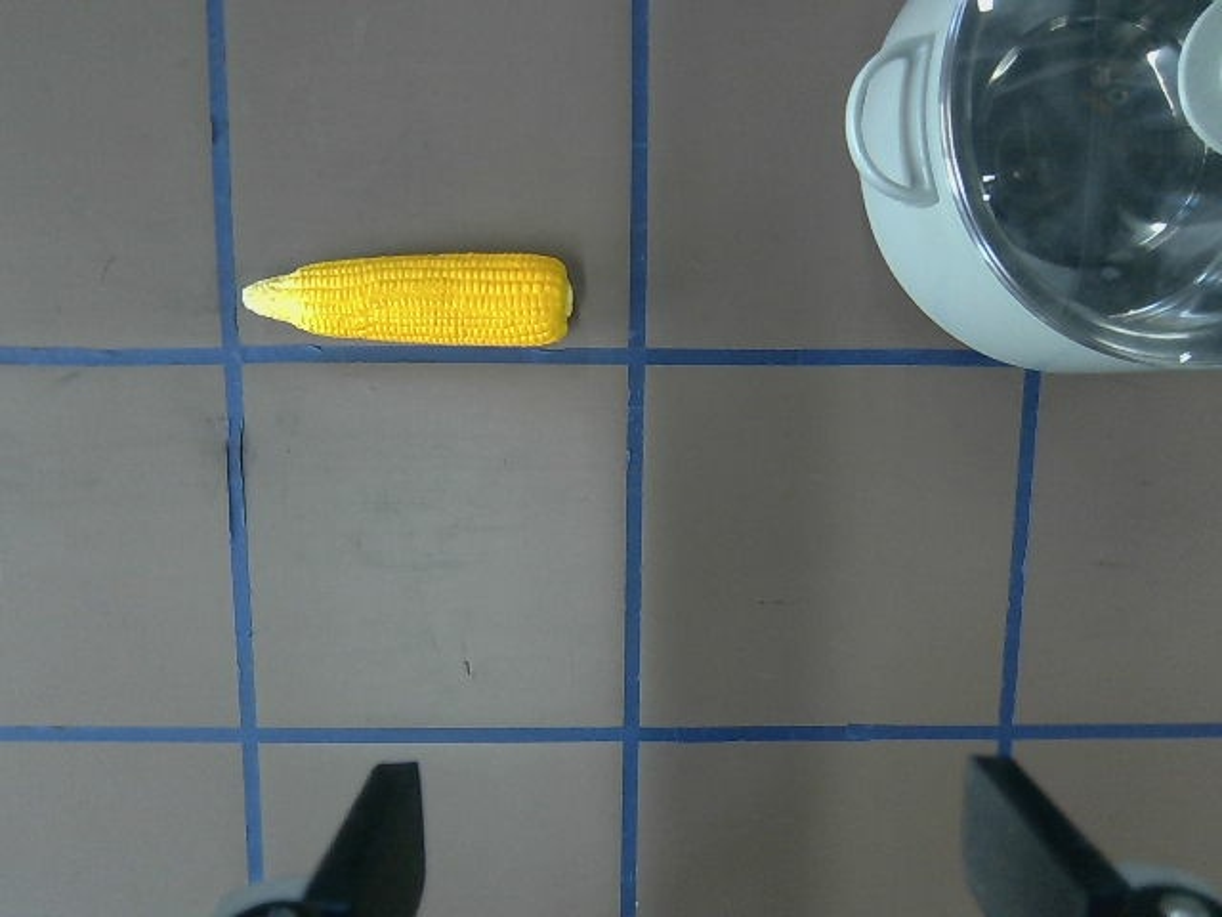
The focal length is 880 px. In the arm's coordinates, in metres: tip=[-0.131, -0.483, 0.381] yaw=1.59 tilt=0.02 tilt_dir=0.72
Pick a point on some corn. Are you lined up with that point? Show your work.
Corn: pixel (478, 300)
Where the gripper would land: (628, 480)
Offset right in the picture ≈ -0.082 m
Offset up in the picture ≈ 0.107 m
Picture right, in the arm's axes = (cos(yaw), sin(yaw)) = (cos(1.59), sin(1.59)) = (-0.019, 1.000)
Picture up, in the arm's axes = (-sin(yaw), cos(yaw)) = (-1.000, -0.019)
Move = offset right × picture right + offset up × picture up = -0.082 × (-0.019, 1.000) + 0.107 × (-1.000, -0.019) = (-0.105, -0.084) m
Goal = tip + move = (-0.131, -0.483) + (-0.105, -0.084) = (-0.236, -0.567) m
Distance to move = √((-0.105)² + (-0.084)²) = 0.134 m
Lined up (within 0.02 m)? 0.134 ≥ 0.02, so no
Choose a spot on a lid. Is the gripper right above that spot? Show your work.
Lid: pixel (1089, 176)
Where the gripper would land: (628, 480)
Offset right in the picture ≈ 0.248 m
Offset up in the picture ≈ 0.168 m
Picture right, in the arm's axes = (cos(yaw), sin(yaw)) = (cos(1.59), sin(1.59)) = (-0.019, 1.000)
Picture up, in the arm's axes = (-sin(yaw), cos(yaw)) = (-1.000, -0.019)
Move = offset right × picture right + offset up × picture up = 0.248 × (-0.019, 1.000) + 0.168 × (-1.000, -0.019) = (-0.173, 0.245) m
Goal = tip + move = (-0.131, -0.483) + (-0.173, 0.245) = (-0.304, -0.238) m
Distance to move = √((-0.173)² + 0.245²) = 0.300 m
Lined up (within 0.02 m)? 0.300 ≥ 0.02, so no
